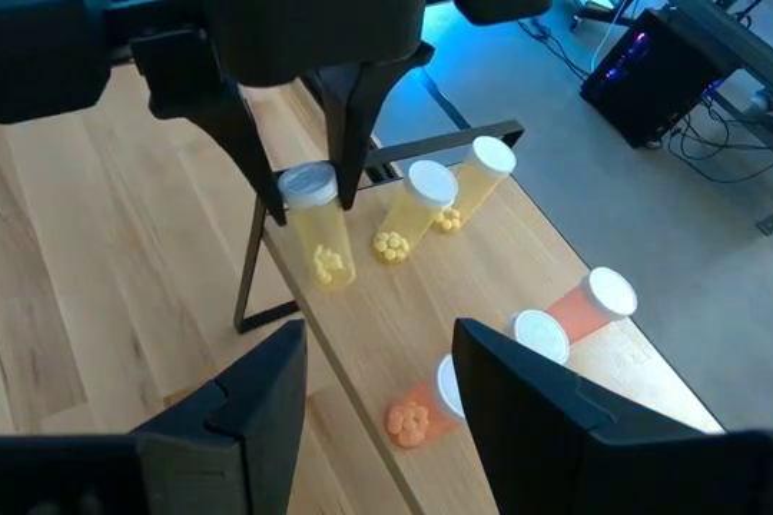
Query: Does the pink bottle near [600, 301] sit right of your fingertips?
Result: yes
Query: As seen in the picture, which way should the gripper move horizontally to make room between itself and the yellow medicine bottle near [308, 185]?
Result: right
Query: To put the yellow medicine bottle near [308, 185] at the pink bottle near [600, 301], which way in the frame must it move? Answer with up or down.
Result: down
